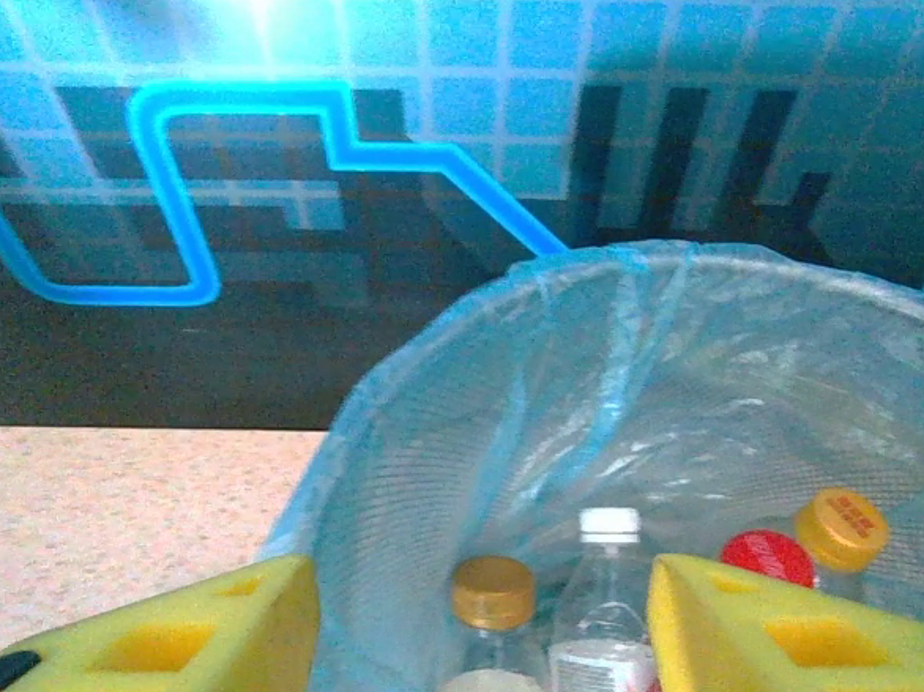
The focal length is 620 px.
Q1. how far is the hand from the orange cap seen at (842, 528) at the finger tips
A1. Around 20.7 centimetres

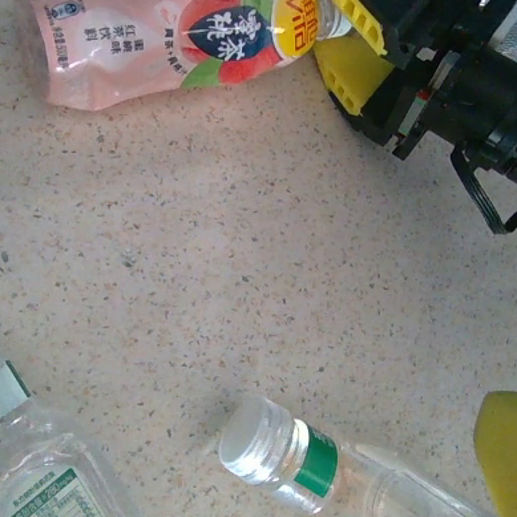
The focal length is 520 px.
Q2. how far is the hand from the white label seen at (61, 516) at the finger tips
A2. Around 13.4 centimetres

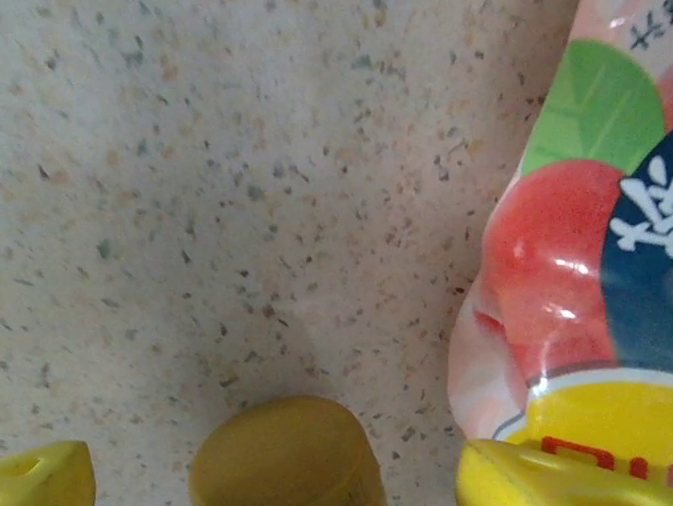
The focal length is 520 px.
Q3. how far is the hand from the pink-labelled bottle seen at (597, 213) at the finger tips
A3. Around 7.0 centimetres

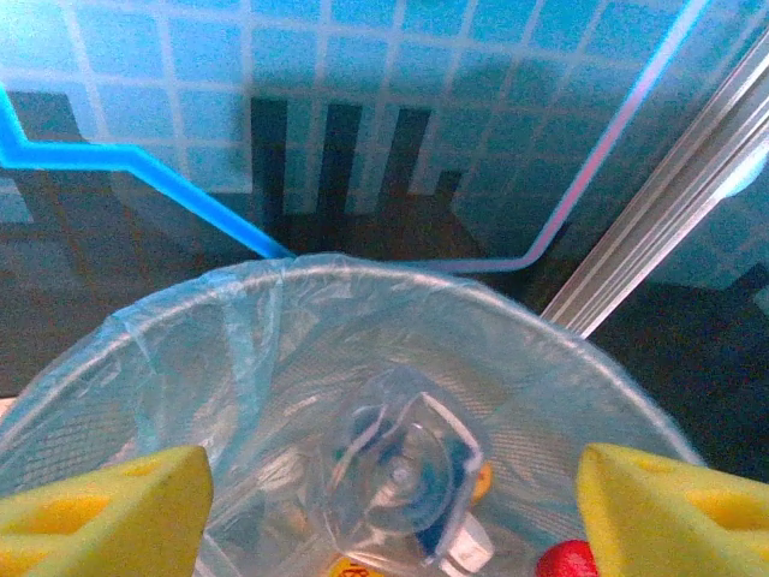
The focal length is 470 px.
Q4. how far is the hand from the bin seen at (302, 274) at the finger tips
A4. Around 11.8 centimetres

